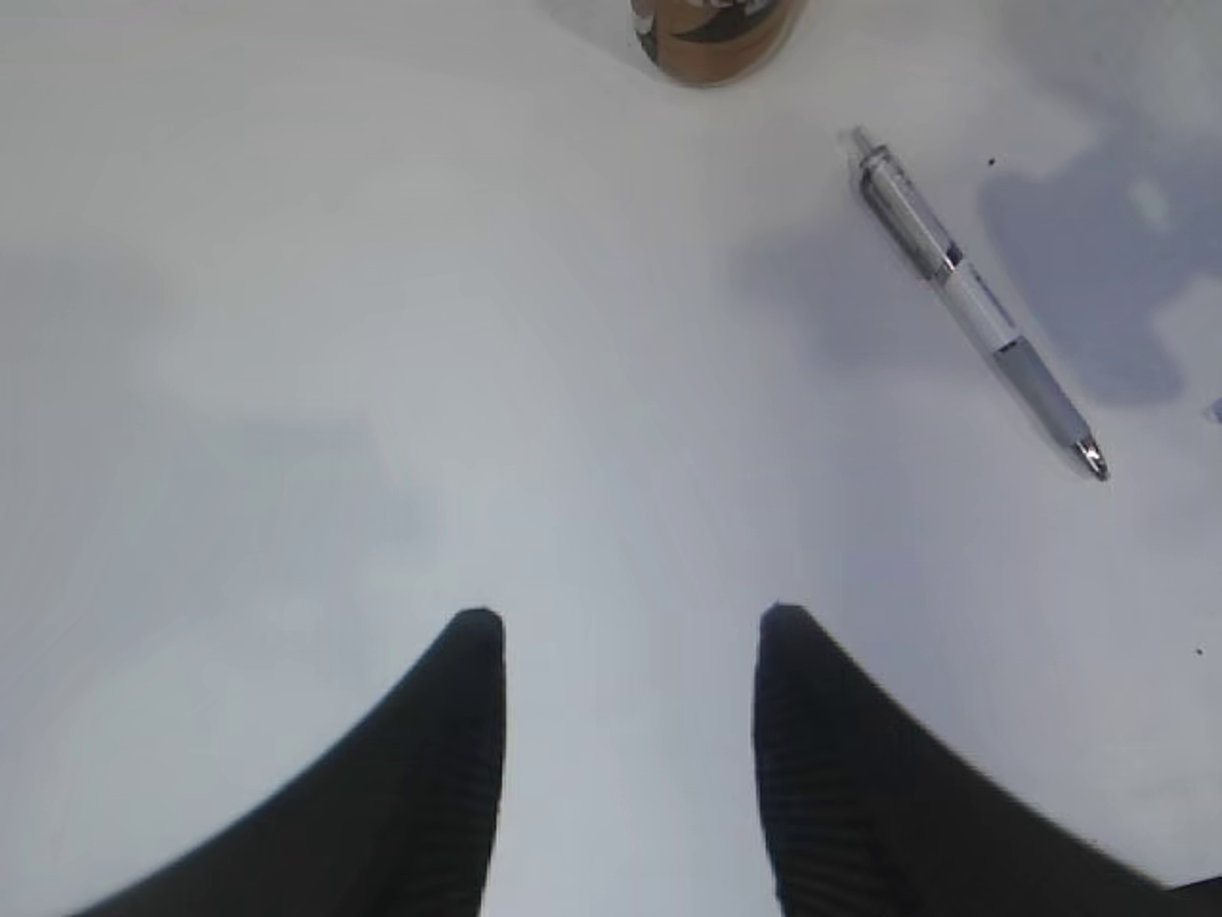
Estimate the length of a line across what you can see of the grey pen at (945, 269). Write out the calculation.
Real size ~ 14.8 cm
Edge pixels: (851, 139), (1099, 480)
Size in pixels = sqrt((1099 - 851)**2 + (480 - 139)**2) = 422 px
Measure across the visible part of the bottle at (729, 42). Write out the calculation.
Real size ~ 4.9 cm
Edge pixels: (642, 42), (779, 42)
Size in pixels = 779 - 642 = 137 px
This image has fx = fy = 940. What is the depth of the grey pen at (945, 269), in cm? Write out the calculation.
Depth = focal length * real size / size in pixels = 940 * 14.8 / 422 = 33.0 cm
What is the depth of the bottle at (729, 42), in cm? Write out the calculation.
Depth = focal length * real size / size in pixels = 940 * 4.9 / 137 = 33.6 cm
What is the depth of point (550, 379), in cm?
34.4
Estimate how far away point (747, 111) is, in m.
0.351
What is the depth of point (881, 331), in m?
0.336
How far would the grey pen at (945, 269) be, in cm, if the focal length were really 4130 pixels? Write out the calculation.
Depth = focal length * real size / size in pixels = 4130 * 14.8 / 422 = 144.8 cm
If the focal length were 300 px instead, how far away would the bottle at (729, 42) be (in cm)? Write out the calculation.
Depth = focal length * real size / size in pixels = 300 * 4.9 / 137 = 10.7 cm
